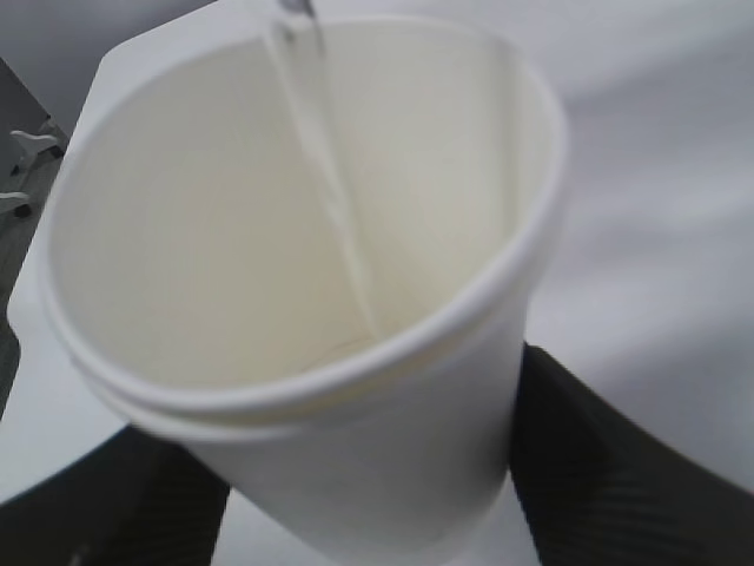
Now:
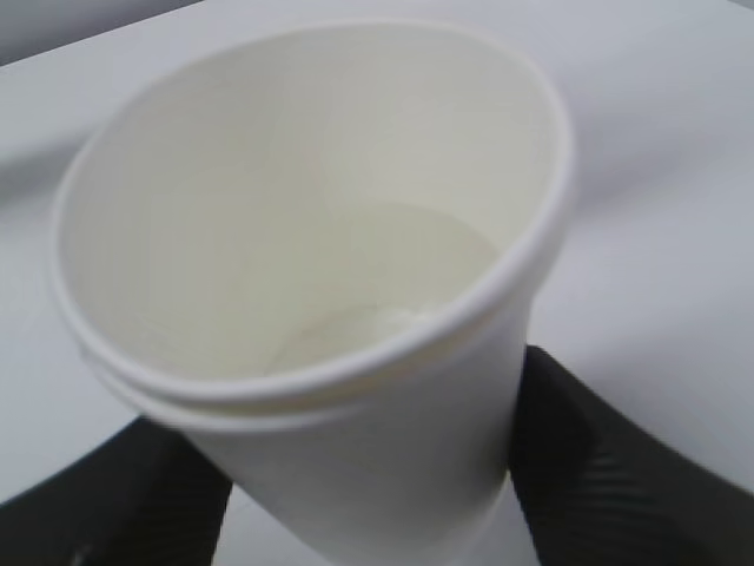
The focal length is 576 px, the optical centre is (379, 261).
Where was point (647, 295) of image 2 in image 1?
out of view
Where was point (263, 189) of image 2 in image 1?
[450, 117]
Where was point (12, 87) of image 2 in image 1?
[155, 52]
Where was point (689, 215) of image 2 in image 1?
out of view
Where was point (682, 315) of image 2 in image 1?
out of view
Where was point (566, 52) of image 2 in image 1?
out of view
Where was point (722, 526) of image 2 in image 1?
on the gripper
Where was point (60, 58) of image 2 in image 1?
[196, 22]
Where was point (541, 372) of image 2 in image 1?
on the gripper
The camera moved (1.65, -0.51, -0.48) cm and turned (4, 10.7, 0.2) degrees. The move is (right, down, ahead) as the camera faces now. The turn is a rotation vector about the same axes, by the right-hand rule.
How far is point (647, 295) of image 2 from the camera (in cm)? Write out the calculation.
Match in image 1: out of view, so can't triangulate
Estimated depth ≈ 24.7 cm
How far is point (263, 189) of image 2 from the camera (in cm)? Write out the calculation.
Match in image 1: (450, 117)
Lens distortion: small
Without the rotation = (450, 117) rotated by (-4, -10.7, -0.2) degrees = (341, 160)
Parallax in x = 341 − 263 = 78 px
Pixels from centre = 341 − 379 = -38 px
Depth = (focal length × move right − pixels from centre × move ahead) / parallax = (576 × 1.65 − (-38) × (-0.48)) / 78 = (950.4 − 18.24) / 78 = 932.16 / 78 = 12.0 cm
